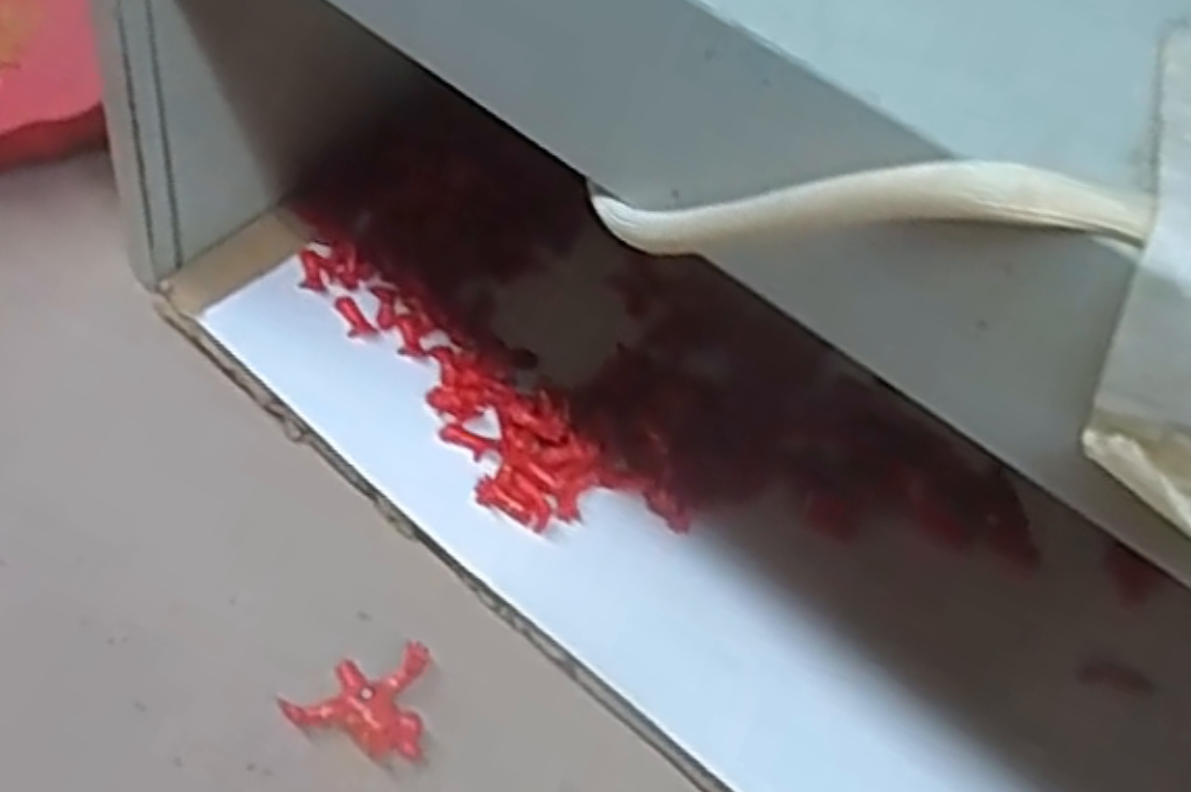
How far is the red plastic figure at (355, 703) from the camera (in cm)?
40.4
